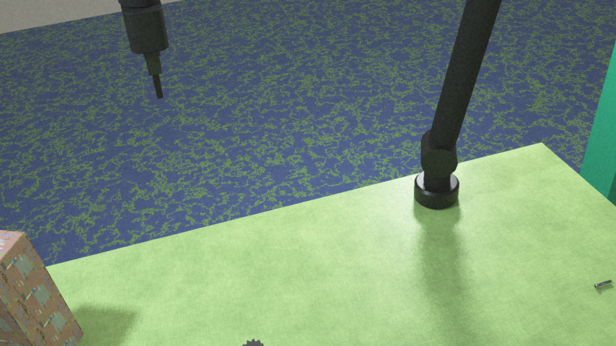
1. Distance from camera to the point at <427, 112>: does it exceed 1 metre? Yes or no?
Yes
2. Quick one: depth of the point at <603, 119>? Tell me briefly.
Estimated at 1.909 metres.
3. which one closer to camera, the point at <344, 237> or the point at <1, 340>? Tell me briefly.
The point at <1, 340> is closest.
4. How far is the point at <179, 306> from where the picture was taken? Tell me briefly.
Around 0.765 metres.
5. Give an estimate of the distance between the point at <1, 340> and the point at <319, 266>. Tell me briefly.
I'd say 0.424 metres.
